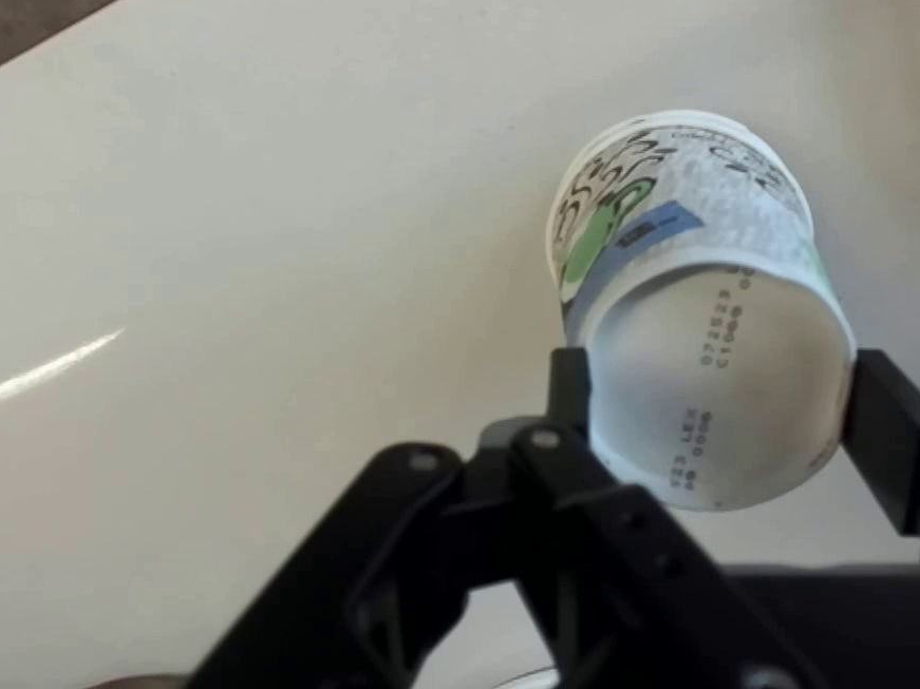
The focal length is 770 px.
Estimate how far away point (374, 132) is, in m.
0.284
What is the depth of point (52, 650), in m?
0.385
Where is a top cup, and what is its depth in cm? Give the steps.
Location: (706, 321)
Endpoints: (568, 340), (827, 280)
Size in the image = sqrt((827 - 568)**2 + (340 - 280)**2) = 266 px
True size ~ 5.5 cm
Depth = focal length * true size / size in the image = 770 * 5.5 / 266 = 15.9 cm
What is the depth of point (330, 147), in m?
0.287
